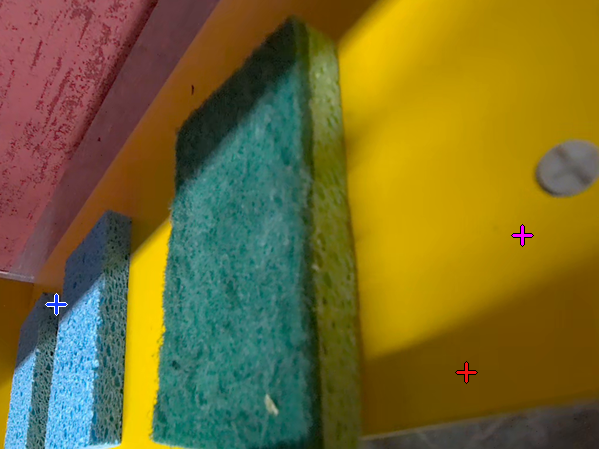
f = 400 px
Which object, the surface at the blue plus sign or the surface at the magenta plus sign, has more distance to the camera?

surface at the blue plus sign

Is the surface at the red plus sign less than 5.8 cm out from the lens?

no

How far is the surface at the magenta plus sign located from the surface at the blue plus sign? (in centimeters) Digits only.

32.9

